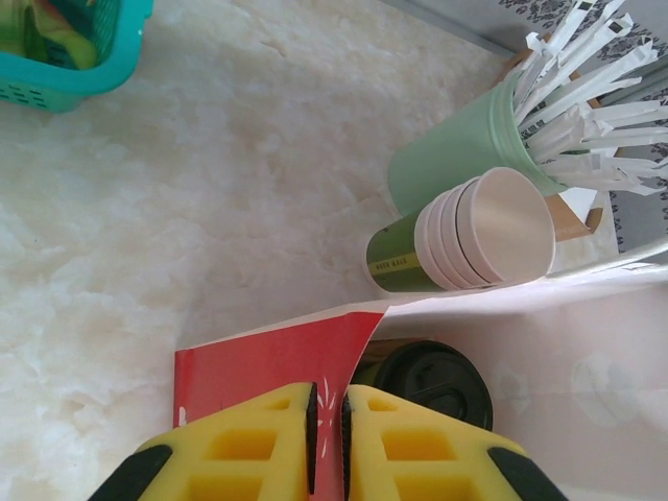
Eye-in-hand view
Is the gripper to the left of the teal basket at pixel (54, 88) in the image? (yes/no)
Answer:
no
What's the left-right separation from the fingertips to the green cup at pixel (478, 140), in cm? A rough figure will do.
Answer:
right by 12 cm
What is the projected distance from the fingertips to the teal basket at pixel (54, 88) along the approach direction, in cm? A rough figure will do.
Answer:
16 cm
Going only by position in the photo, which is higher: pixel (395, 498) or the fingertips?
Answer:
the fingertips
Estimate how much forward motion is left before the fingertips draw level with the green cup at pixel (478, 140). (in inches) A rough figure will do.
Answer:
11 in
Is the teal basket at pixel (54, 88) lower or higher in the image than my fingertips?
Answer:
higher
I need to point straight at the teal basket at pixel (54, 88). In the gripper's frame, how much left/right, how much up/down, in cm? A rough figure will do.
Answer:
left by 14 cm, up by 6 cm
